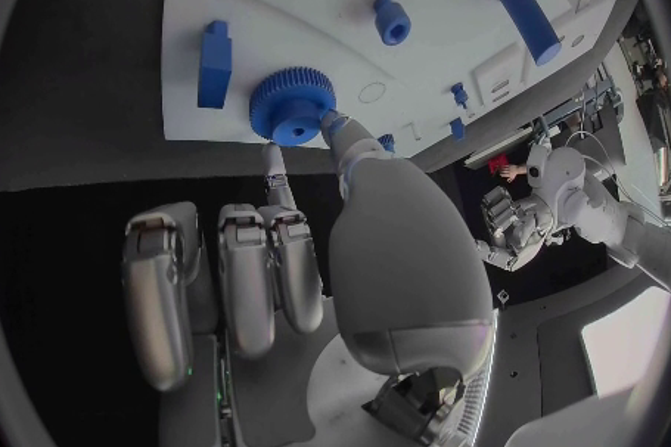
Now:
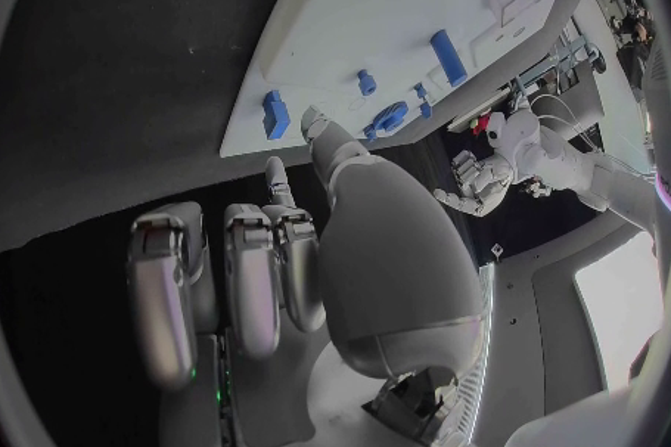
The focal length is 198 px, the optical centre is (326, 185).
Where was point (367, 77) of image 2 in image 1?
[391, 6]
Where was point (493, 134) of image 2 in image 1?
[534, 172]
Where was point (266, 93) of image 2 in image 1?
[204, 25]
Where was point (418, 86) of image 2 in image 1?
[457, 87]
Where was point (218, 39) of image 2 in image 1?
out of view
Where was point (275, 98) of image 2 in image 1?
[216, 31]
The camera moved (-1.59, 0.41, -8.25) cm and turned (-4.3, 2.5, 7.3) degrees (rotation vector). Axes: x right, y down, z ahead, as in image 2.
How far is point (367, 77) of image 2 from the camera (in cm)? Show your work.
In image 1: (391, 6)
Lens distortion: too large to triangulate
Depth by eye ≈ 14.1 cm
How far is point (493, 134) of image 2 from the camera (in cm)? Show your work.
In image 1: (534, 172)
Lens distortion: too large to triangulate
Depth by eye ≈ 29.7 cm
